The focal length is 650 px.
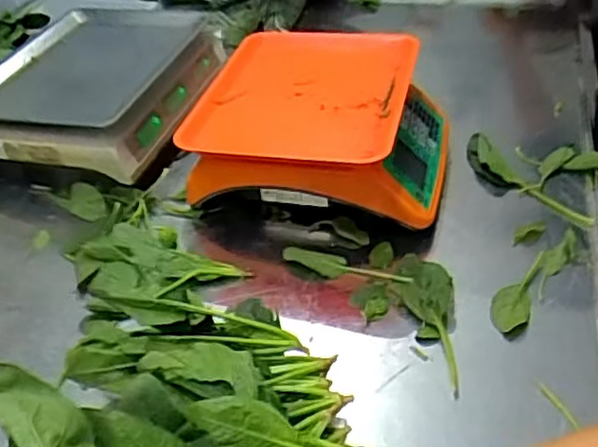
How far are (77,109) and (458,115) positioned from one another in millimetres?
821

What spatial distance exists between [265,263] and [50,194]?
301 mm

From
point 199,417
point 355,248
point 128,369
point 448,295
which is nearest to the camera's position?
point 199,417

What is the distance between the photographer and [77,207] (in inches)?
31.91

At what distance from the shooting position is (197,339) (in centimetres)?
56.7

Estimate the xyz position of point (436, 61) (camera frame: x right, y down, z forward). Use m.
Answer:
(0.248, -0.291, 1.173)

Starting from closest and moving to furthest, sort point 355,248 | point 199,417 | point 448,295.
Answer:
point 199,417
point 448,295
point 355,248

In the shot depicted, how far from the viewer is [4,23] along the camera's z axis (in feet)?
3.126

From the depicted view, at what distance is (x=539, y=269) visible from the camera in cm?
67.8

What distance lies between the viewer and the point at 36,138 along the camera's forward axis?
0.785 meters

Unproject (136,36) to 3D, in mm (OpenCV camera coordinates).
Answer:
(-242, -280, 972)

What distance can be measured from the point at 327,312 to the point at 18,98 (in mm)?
564

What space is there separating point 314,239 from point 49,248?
0.315 meters

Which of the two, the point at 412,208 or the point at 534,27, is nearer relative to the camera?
the point at 412,208

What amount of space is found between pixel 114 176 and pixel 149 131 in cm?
8.1

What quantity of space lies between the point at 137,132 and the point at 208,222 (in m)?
0.147

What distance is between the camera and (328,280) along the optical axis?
69.1 centimetres

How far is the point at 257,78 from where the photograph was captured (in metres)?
0.794

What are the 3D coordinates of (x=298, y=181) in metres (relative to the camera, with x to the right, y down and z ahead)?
(-0.001, -0.045, 0.704)

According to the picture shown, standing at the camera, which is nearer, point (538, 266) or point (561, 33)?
point (538, 266)

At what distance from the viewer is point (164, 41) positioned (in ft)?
3.216

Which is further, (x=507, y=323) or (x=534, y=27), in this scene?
(x=534, y=27)

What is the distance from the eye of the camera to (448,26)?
1.170 metres
